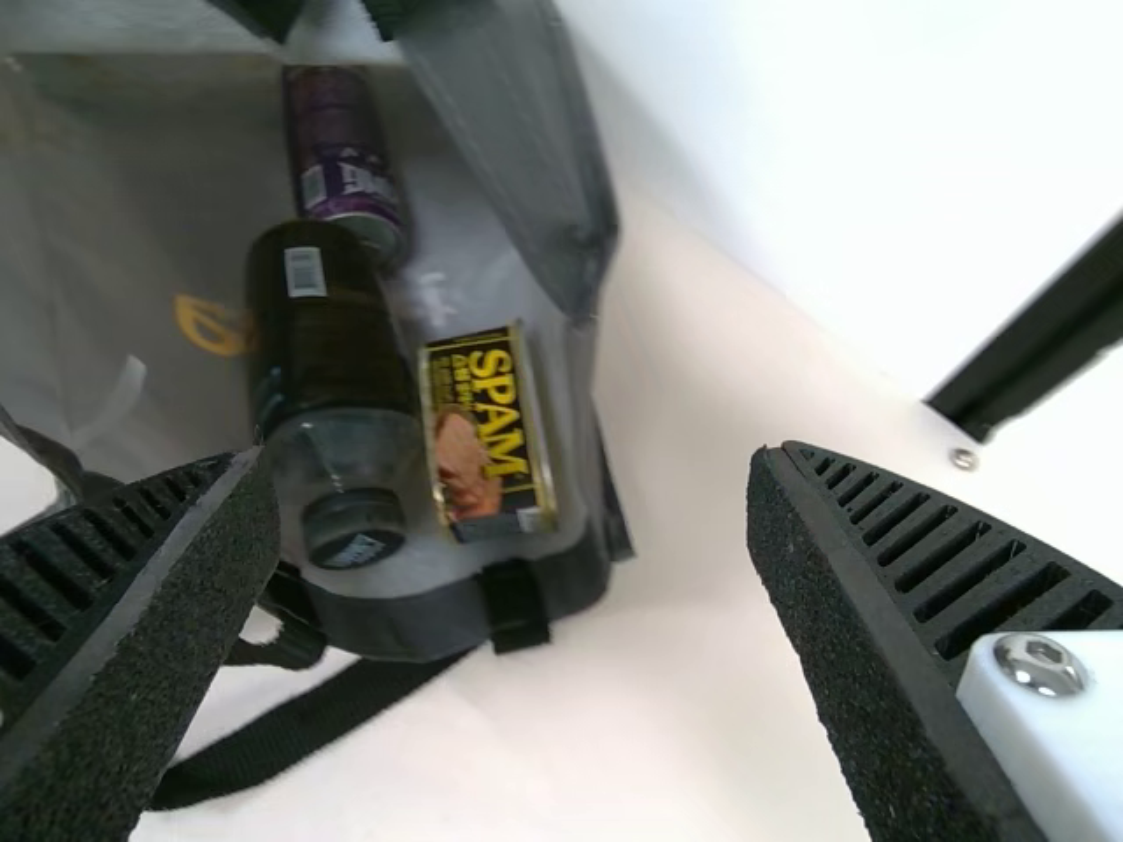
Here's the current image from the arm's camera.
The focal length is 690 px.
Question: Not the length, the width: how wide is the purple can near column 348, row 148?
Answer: 2.0 in

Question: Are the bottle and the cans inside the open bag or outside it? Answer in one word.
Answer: Inside

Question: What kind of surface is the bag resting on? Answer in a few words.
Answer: A plain white surface

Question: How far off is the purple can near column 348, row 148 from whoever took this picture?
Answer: 14.0 in

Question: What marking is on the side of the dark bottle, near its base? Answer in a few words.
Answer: A white barcode label

